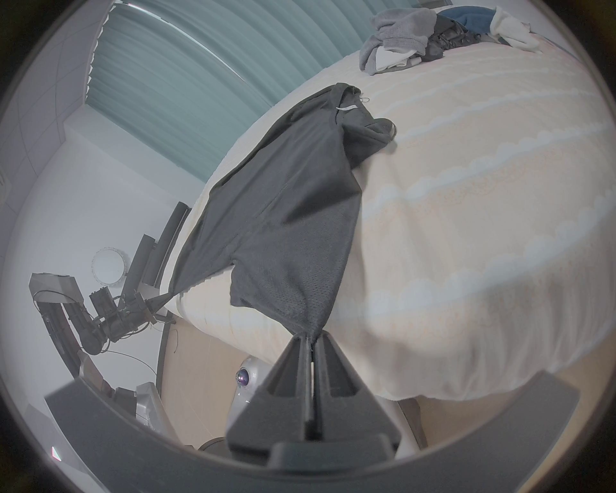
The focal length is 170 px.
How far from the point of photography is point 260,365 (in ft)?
1.085

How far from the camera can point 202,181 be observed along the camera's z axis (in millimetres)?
2236

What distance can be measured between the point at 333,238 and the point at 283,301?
6.1 cm

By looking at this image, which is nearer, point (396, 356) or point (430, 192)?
point (396, 356)

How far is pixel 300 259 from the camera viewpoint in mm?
136

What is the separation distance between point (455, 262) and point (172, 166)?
9.719 feet

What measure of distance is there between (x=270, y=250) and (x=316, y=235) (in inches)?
2.13

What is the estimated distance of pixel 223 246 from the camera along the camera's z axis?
0.897ft

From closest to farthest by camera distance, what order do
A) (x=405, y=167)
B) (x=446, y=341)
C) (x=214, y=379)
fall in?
(x=446, y=341) < (x=405, y=167) < (x=214, y=379)

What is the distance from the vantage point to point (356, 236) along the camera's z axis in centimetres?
12.5

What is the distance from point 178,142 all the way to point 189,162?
36.5 cm

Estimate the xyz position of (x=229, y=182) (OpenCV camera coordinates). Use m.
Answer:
(-0.246, -0.201, 0.477)

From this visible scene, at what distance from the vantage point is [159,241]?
166.1cm

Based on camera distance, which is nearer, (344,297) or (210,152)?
(344,297)

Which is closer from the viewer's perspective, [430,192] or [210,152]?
[430,192]

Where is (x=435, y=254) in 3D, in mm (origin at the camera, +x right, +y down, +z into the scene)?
(79, 5, 86)

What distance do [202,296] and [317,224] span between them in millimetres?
268

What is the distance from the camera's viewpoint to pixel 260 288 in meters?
0.146

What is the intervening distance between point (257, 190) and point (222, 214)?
12.4cm

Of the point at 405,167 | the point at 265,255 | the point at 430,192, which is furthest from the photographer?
the point at 265,255

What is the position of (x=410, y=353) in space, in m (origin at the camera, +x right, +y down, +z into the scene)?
(0.058, 0.060, 0.075)

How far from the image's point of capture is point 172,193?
6.175 feet

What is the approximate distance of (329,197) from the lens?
146 mm
